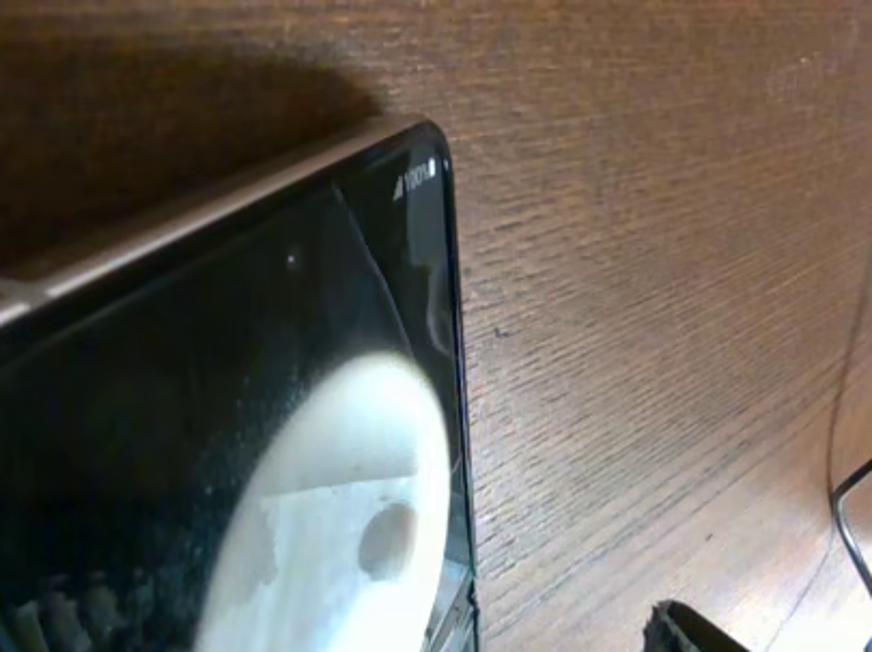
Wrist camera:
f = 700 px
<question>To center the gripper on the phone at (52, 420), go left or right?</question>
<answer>Going by the photo, left.</answer>
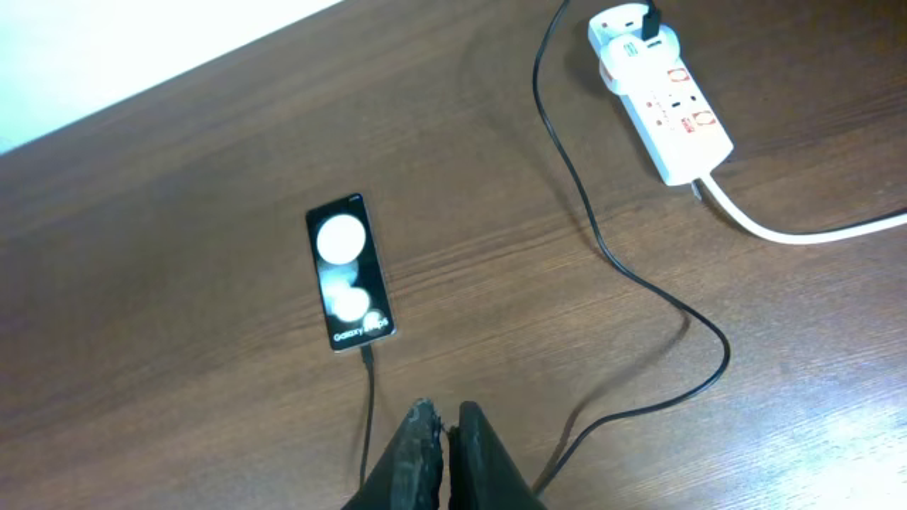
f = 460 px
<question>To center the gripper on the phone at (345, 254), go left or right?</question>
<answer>Going by the photo, left.</answer>
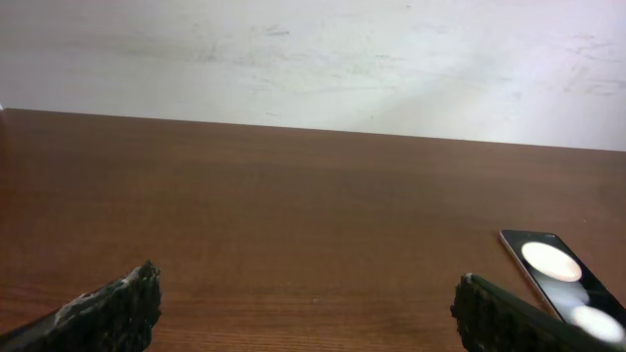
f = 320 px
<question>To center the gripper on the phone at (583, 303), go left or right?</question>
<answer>Going by the photo, right.</answer>
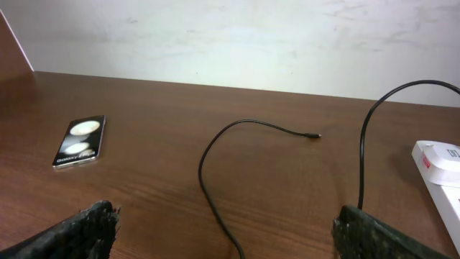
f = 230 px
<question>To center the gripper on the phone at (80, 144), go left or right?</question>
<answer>Going by the photo, left.</answer>
